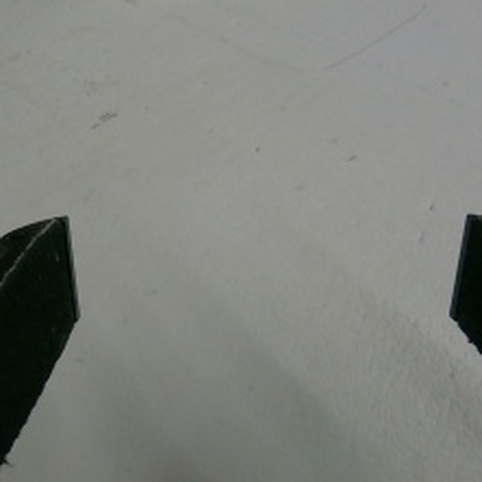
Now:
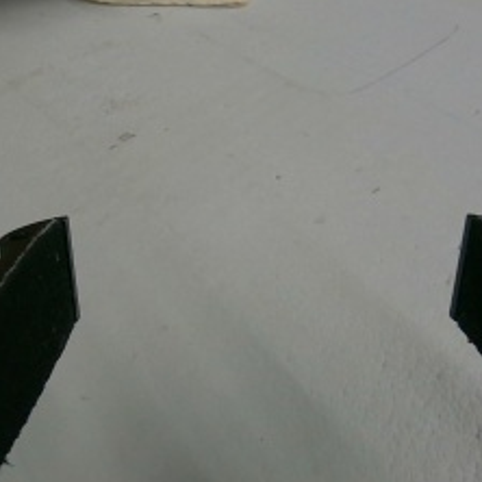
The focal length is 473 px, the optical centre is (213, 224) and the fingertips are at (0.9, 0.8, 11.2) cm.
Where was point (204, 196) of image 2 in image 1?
[187, 169]
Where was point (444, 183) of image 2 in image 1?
[416, 150]
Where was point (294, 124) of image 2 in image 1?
[271, 99]
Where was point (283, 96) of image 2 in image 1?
[258, 72]
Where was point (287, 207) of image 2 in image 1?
[268, 177]
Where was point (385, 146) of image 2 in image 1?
[359, 117]
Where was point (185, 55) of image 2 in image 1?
[160, 35]
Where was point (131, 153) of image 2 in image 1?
[113, 131]
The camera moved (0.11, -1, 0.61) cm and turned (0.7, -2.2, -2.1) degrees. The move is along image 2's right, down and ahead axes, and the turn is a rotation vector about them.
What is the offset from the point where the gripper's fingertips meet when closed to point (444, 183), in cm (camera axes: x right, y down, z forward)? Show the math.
Same point in image 1: (416, 150)
Lens distortion: small
Without the rotation = (416, 150) rotated by (-0.7, 2.2, 2.1) degrees = (440, 163)
Disparity in y = 163 - 183 = -20 px
Pixels from centre = 163 - 224 = -61 px
Depth = (focal length * move down - pixels from centre * move ahead) / disparity = (473 * (-1) - (-61) * 0.61) / (-20) = (-473 - (-37.21)) / (-20) = -435.79 / (-20) = 21.8 cm
Right of the camera = (x - centre x) * depth / focal length = (444 - 213) * 21.8 / 473 = 10.6 cm
Down from the camera = (y - centre y) * depth / focal length = (183 - 224) * 21.8 / 473 = -1.9 cm
Offset = (right, down, depth) - fingertips = (10.6, -1.9, 21.8) - (0.9, 0.8, 11.2) = (9.7, -2.7, 10.6) cm
Would closing now pinch that exact spot? no
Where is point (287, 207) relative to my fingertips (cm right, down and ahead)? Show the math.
Same point in image 1: (268, 177)
Lens distortion: small
Without the rotation = (268, 177) rotated by (-0.7, 2.2, 2.1) degrees = (288, 185)
Disparity in y = 185 - 207 = -22 px
Pixels from centre = 185 - 224 = -39 px
Depth = (focal length * move down - pixels from centre * move ahead) / disparity = (473 * (-1) - (-39) * 0.61) / (-22) = (-473 - (-23.79)) / (-22) = -449.21 / (-22) = 20.4 cm
Right of the camera = (x - centre x) * depth / focal length = (287 - 213) * 20.4 / 473 = 3.2 cm
Down from the camera = (y - centre y) * depth / focal length = (207 - 224) * 20.4 / 473 = -0.7 cm
Offset = (right, down, depth) - fingertips = (3.2, -0.7, 20.4) - (0.9, 0.8, 11.2) = (2.3, -1.5, 9.2) cm
Would closing now pinch that exact spot? no
